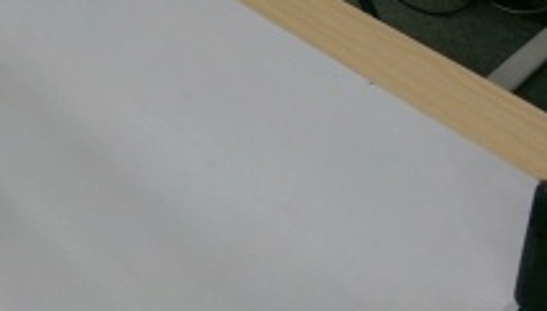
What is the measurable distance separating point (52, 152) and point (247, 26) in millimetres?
191

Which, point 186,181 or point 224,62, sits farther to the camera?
point 224,62

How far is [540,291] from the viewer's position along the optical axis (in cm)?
8.7

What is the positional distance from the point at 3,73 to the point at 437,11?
4.988 feet

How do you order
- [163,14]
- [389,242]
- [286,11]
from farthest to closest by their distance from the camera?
[286,11] > [163,14] > [389,242]

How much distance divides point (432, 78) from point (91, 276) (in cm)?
31.3

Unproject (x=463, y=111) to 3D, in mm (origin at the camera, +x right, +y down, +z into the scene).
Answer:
(141, -33, 444)

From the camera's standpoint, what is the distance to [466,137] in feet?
1.381

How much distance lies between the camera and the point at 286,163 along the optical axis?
1.190 feet

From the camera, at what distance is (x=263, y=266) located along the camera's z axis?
1.018ft

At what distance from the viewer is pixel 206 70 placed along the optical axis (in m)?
0.409

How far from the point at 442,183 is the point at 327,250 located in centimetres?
9.5

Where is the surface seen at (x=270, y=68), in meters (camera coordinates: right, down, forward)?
(-0.003, -0.065, 0.420)

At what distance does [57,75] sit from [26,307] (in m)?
0.178

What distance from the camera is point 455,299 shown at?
316 millimetres

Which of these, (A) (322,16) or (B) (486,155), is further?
(A) (322,16)

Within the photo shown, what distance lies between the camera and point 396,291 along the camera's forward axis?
0.314m

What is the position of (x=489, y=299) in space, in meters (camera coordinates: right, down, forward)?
(0.115, 0.078, 0.320)

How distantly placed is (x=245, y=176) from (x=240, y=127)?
1.65 inches

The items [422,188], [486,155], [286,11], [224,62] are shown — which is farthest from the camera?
[286,11]

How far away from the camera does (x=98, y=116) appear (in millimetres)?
364

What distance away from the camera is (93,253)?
0.978 ft

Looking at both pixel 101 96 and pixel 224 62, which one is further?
pixel 224 62
